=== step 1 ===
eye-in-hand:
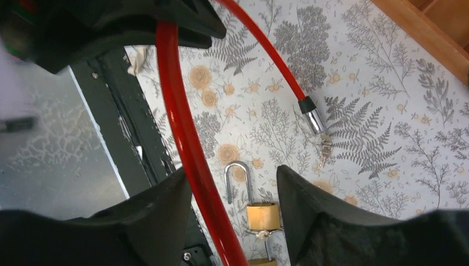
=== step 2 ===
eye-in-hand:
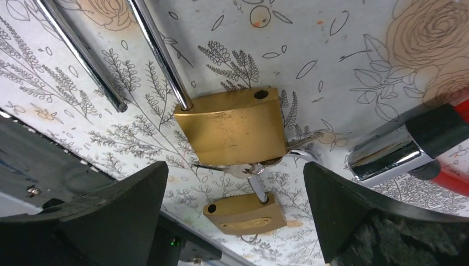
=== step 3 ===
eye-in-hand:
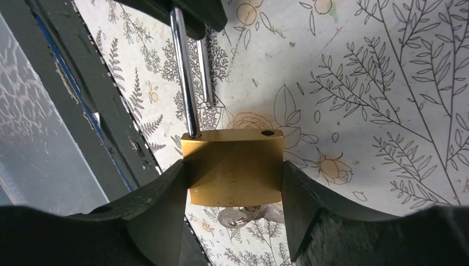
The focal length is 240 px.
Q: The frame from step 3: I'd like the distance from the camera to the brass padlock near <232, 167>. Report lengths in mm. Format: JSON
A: {"estimate_mm": 132}
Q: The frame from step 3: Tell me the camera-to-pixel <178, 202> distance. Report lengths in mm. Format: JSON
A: {"estimate_mm": 111}
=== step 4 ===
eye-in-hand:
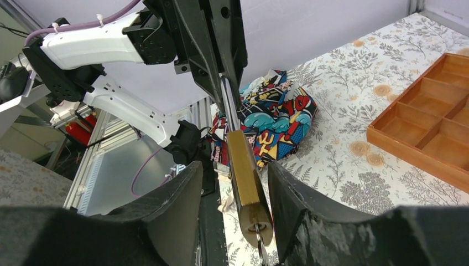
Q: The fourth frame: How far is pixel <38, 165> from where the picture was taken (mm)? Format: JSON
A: {"estimate_mm": 2053}
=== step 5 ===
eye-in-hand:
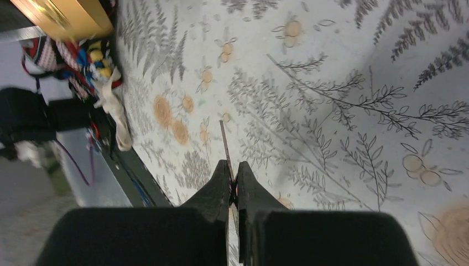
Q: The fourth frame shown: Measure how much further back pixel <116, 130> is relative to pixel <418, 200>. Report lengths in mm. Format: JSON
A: {"estimate_mm": 597}
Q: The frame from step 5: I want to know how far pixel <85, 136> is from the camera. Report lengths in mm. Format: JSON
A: {"estimate_mm": 554}
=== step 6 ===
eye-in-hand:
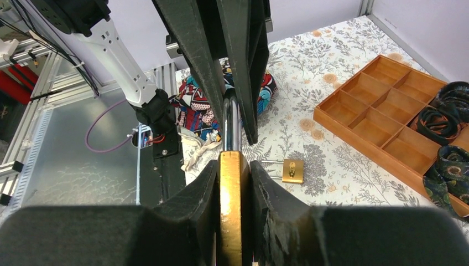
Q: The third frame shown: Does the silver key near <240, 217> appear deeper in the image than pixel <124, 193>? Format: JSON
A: {"estimate": false}
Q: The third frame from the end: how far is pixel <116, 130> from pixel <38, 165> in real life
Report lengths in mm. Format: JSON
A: {"estimate_mm": 1622}
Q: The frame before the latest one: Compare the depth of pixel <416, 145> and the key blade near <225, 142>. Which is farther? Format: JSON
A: {"estimate": "key blade near <225, 142>"}
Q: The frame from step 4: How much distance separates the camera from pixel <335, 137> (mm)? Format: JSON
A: {"estimate_mm": 558}
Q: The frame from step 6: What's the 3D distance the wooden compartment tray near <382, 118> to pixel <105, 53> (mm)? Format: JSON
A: {"estimate_mm": 611}
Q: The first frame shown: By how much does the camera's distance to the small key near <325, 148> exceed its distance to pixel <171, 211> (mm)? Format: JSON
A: {"estimate_mm": 309}
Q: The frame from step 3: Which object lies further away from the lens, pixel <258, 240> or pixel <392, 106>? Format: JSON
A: {"estimate": "pixel <258, 240>"}
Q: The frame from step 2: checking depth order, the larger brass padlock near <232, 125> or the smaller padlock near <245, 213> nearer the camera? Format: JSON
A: {"estimate": "larger brass padlock"}
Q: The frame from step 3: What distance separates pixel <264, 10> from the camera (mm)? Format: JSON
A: {"estimate_mm": 131}
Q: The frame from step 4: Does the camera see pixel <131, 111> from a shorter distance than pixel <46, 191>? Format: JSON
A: {"estimate": true}
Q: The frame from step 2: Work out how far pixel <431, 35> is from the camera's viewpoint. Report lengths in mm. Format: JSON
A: {"estimate_mm": 103}
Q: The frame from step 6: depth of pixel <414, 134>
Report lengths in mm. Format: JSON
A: {"estimate_mm": 505}
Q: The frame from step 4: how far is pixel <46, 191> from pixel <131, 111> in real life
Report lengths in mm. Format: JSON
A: {"estimate_mm": 2111}
